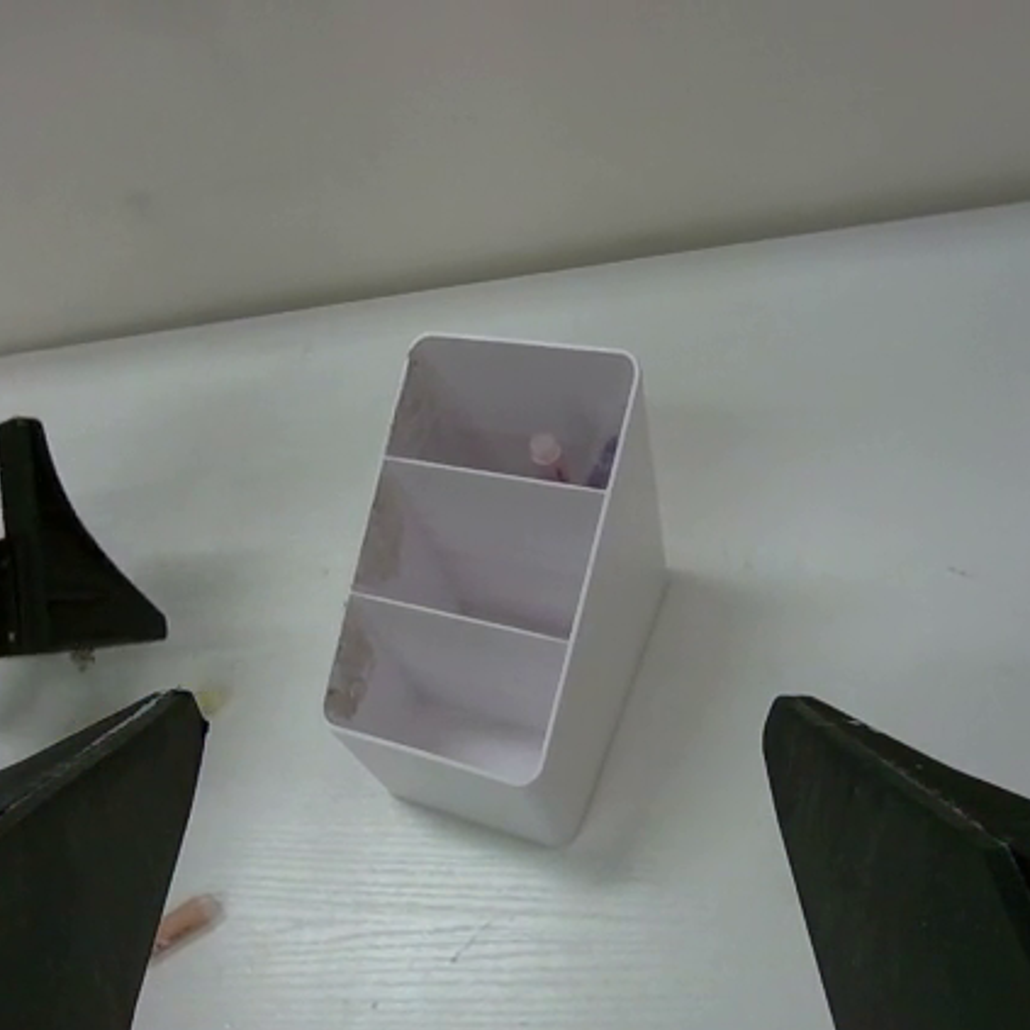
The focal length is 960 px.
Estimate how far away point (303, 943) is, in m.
0.391
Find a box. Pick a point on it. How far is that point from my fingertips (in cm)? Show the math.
Where the fingertips would meet: pixel (476, 714), depth ≈ 14.9 cm
Box: pixel (497, 597), depth ≈ 43.6 cm
Forward = object depth - fingertip depth = 43.6 - 14.9 = 28.7 cm
Right of the fingertips ≈ 1.0 cm
Down from the fingertips ≈ -1.3 cm
Straight-line distance = √(forward² + right² + down²) = √(28.7² + 1.0² + (-1.3)²) = 28.7 cm
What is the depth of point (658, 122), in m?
0.514
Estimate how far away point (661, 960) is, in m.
0.352
